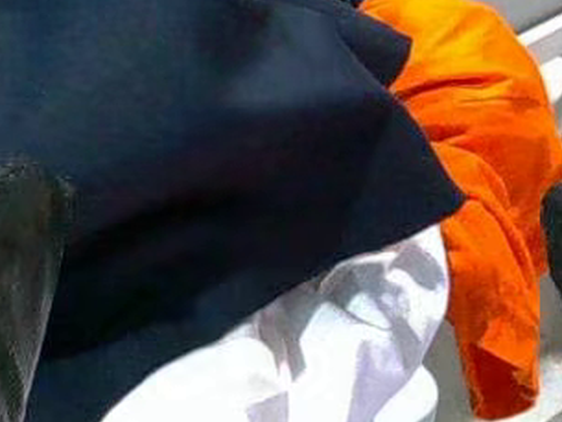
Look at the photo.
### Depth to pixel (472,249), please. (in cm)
27.3 cm

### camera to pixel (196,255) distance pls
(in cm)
21.6 cm

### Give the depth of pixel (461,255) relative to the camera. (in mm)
271 mm

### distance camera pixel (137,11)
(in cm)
20.6 cm

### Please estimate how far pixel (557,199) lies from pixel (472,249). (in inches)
7.0 in

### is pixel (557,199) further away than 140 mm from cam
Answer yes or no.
no

